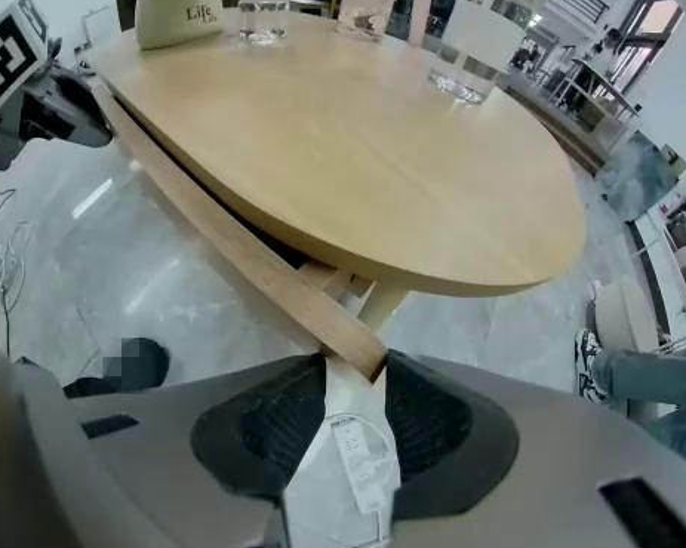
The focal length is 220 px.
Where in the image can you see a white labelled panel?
(344, 464)

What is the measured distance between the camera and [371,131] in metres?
0.12

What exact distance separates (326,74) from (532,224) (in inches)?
7.66

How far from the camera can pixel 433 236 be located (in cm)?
9.1

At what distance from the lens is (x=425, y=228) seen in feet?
0.30

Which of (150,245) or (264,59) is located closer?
(264,59)

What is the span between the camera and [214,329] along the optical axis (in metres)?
0.47

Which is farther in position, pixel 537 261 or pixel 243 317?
pixel 243 317

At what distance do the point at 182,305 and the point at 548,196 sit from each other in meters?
0.66

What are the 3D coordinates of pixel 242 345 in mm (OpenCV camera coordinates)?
(-220, 160, 470)

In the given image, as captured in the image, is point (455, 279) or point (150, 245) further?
point (150, 245)

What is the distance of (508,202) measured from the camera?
0.370ft

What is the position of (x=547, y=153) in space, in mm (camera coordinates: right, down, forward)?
(229, -129, 171)

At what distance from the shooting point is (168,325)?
1.479 feet

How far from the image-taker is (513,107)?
0.23 m

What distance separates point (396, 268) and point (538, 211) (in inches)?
4.76

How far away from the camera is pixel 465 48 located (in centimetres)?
13.6

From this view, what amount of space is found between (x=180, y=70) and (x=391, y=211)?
228 millimetres
